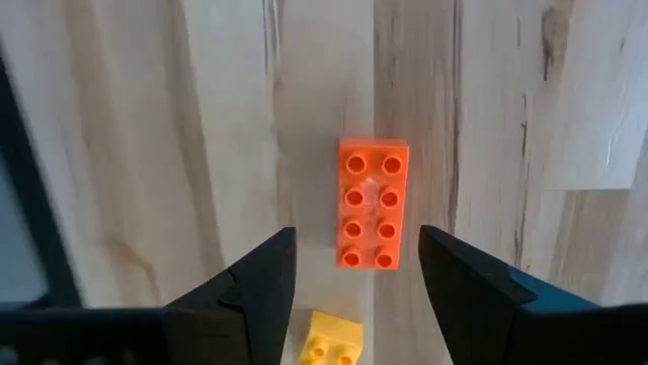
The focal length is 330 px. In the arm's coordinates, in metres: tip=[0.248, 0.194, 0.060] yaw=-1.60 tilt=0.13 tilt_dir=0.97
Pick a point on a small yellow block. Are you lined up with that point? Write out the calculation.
Small yellow block: at (329, 340)
Spot straight below the gripper: (363, 195)
Offset right in the picture ≈ -0.017 m
Offset up in the picture ≈ -0.090 m
Picture right, in the arm's axes = (cos(yaw), sin(yaw)) = (cos(-1.60), sin(-1.60)) = (-0.029, -1.000)
Picture up, in the arm's axes = (-sin(yaw), cos(yaw)) = (1.000, -0.029)
Move = offset right × picture right + offset up × picture up = -0.017 × (-0.029, -1.000) + (-0.090) × (1.000, -0.029) = (-0.090, 0.020) m
Target = tip + move = (0.248, 0.194) + (-0.090, 0.020) = (0.158, 0.214) m
Length of the move = √((-0.090)² + 0.020²) = 0.092 m
Lined up (within 0.02 m)? 0.092 ≥ 0.02, so no
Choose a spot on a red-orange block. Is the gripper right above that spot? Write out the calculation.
Red-orange block: at (374, 203)
Spot straight below the gripper: (363, 195)
Offset right in the picture ≈ 0.005 m
Offset up in the picture ≈ -0.004 m
Picture right, in the arm's axes = (cos(yaw), sin(yaw)) = (cos(-1.60), sin(-1.60)) = (-0.029, -1.000)
Picture up, in the arm's axes = (-sin(yaw), cos(yaw)) = (1.000, -0.029)
Move = offset right × picture right + offset up × picture up = 0.005 × (-0.029, -1.000) + (-0.004) × (1.000, -0.029) = (-0.004, -0.005) m
Target = tip + move = (0.248, 0.194) + (-0.004, -0.005) = (0.244, 0.189) m
Length of the move = √((-0.004)² + (-0.005)²) = 0.006 m
Lined up (within 0.02 m)? 0.006 < 0.02, so yes
